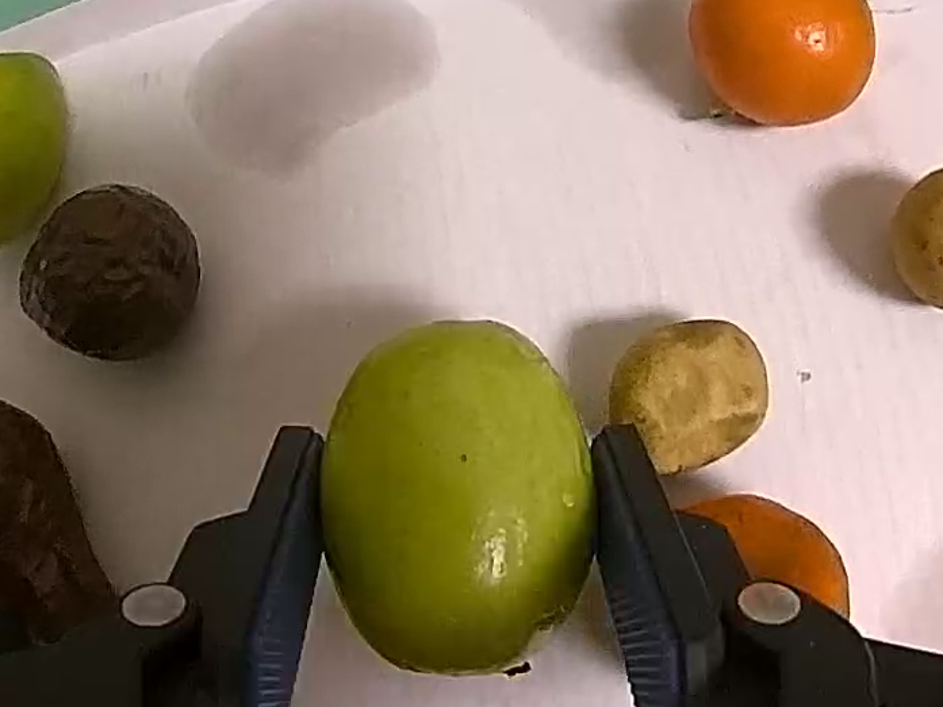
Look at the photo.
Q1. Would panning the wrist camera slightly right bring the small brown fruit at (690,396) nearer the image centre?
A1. Yes

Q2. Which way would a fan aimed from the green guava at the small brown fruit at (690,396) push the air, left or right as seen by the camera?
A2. Right

